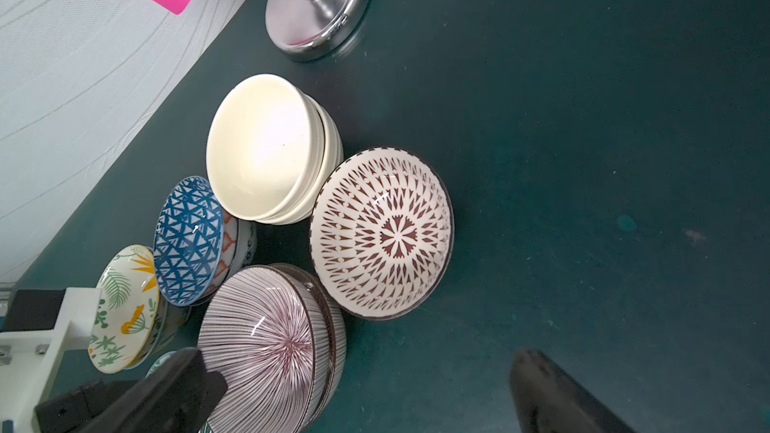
Tell me how much farther the gripper must advance to line up with the top cream bowl at (x=265, y=145). -> 23.7 centimeters
How far must the arm move sideways so the gripper is aligned with the top cream bowl at (x=265, y=145)? -> left by 8.0 centimeters
